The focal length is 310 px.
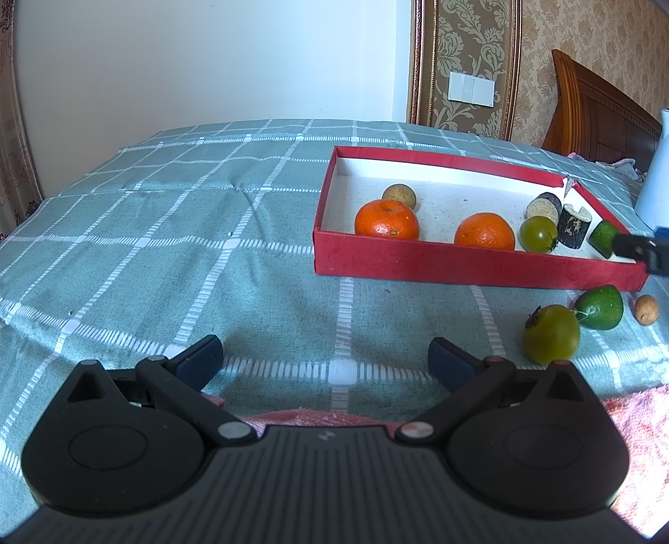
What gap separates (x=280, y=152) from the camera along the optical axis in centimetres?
42.2

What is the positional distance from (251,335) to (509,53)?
1.073 m

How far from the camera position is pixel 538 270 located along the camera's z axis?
0.176 meters

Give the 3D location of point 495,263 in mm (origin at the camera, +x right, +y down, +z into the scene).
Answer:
(108, -1, 177)

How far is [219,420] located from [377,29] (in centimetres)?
95.5

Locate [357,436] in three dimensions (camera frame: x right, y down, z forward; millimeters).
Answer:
(7, 36, 58)

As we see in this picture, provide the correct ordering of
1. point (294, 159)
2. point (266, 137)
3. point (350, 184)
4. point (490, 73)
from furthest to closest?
point (490, 73) > point (266, 137) > point (294, 159) > point (350, 184)

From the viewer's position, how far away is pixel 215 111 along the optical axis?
2.540ft

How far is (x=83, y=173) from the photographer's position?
77.3 centimetres

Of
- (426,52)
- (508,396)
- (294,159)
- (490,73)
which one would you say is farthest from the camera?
(490,73)

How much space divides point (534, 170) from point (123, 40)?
40.42 inches

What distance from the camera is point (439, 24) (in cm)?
62.1

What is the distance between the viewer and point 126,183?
1.140ft

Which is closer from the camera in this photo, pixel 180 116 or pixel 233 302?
pixel 233 302

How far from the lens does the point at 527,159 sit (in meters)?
0.475

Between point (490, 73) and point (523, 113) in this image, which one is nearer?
point (490, 73)

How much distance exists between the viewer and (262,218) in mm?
264

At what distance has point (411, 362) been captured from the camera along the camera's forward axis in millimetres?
148

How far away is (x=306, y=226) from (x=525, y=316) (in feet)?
0.591

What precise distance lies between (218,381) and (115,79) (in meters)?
0.966

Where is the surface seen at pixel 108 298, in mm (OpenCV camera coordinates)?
(-152, 24, 179)

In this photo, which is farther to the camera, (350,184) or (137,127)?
(137,127)

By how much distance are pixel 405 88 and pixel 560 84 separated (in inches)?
26.00
